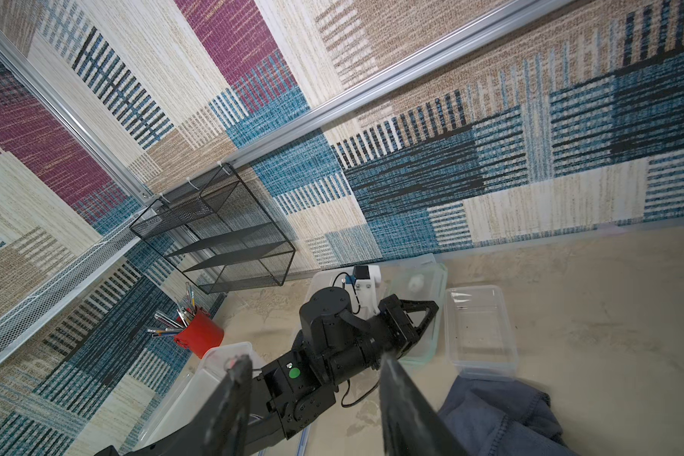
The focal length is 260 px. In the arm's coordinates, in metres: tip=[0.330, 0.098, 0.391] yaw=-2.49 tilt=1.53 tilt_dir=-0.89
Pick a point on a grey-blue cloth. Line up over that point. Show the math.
Grey-blue cloth: pixel (498, 417)
Where the gripper would land: below the picture
Error right in the picture ≈ 0.074 m
Error up in the picture ≈ 0.110 m
Picture right, in the arm's axes = (cos(yaw), sin(yaw)) = (cos(-2.49), sin(-2.49)) = (-0.795, -0.606)
Picture up, in the arm's axes = (-sin(yaw), cos(yaw)) = (0.606, -0.795)
Move = error right · picture right + error up · picture up = 0.074 · (-0.795, -0.606) + 0.110 · (0.606, -0.795) = (0.008, -0.132) m
Goal = tip + move = (0.330, 0.098) + (0.008, -0.132) = (0.338, -0.034) m
Length of the move = √(0.008² + (-0.132)²) = 0.132 m
Already lined up (within 0.02 m)? 0.132 ≥ 0.02, so no
